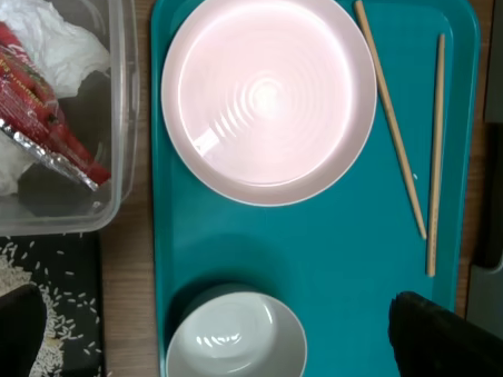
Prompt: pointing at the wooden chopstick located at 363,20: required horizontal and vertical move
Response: Right: 5.1 in, up: 2.2 in

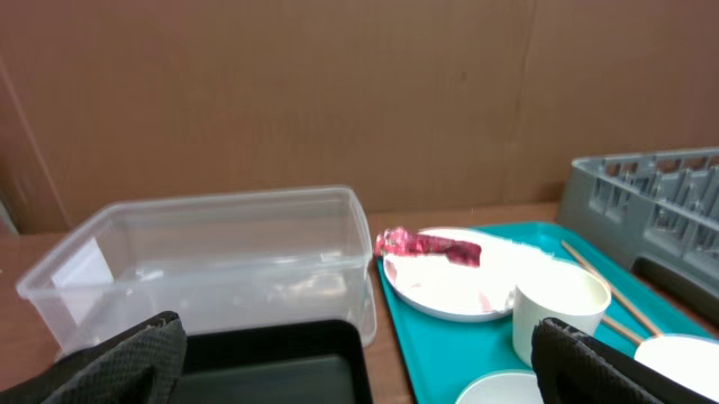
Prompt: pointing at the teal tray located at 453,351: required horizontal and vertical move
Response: Right: 3.6 in, down: 8.7 in

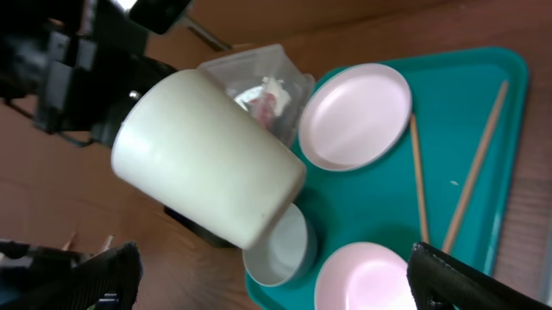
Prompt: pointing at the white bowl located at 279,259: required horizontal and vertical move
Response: Right: 0.3 in, down: 9.9 in

